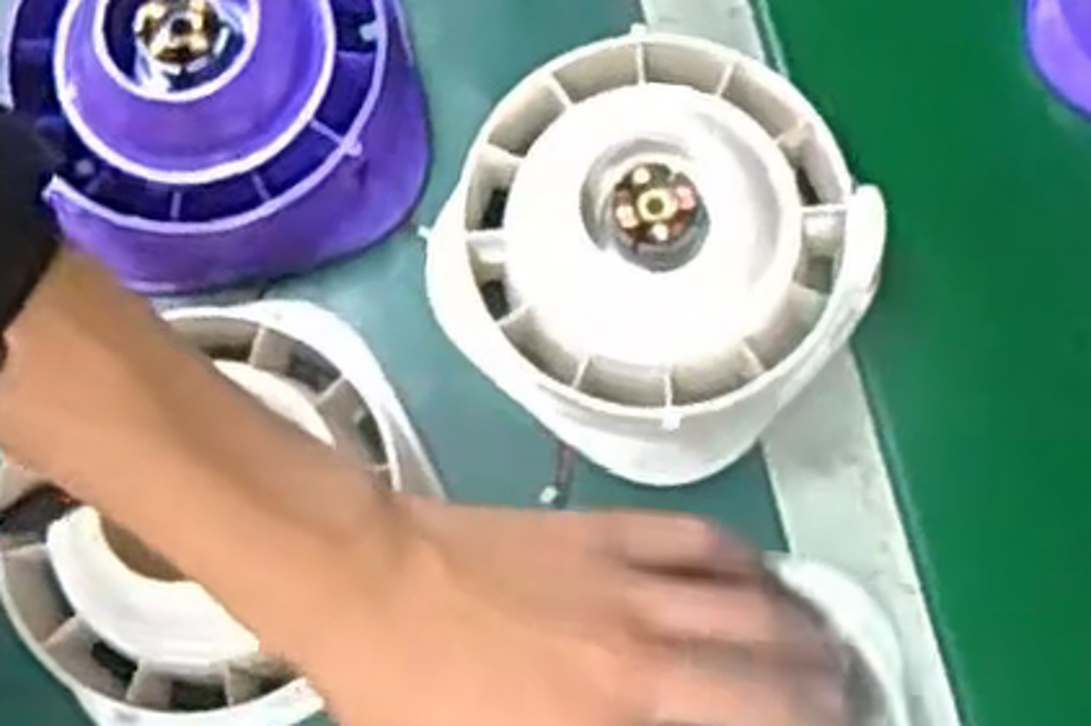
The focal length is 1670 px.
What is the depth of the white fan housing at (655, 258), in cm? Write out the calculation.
Opposite edges: (804, 95), (513, 404)
Physical size: about 14.2 cm
Size in pixels = sqrt((804 - 513)^2 + (404 - 95)^2) = 424 px
Depth = focal length * physical size / size in pixels = 1670 * 14.2 / 424 = 55.9 cm
